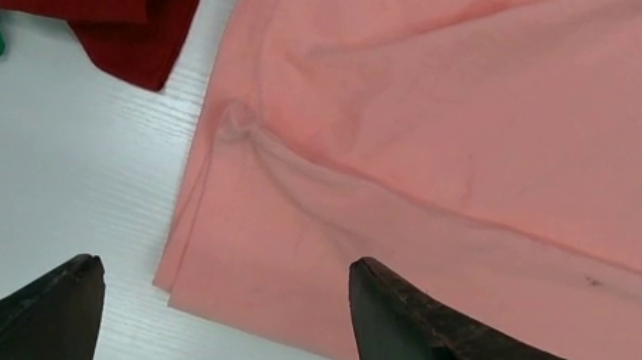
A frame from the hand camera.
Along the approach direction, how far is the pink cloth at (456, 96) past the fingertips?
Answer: 164 millimeters
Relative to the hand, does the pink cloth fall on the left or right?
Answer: right
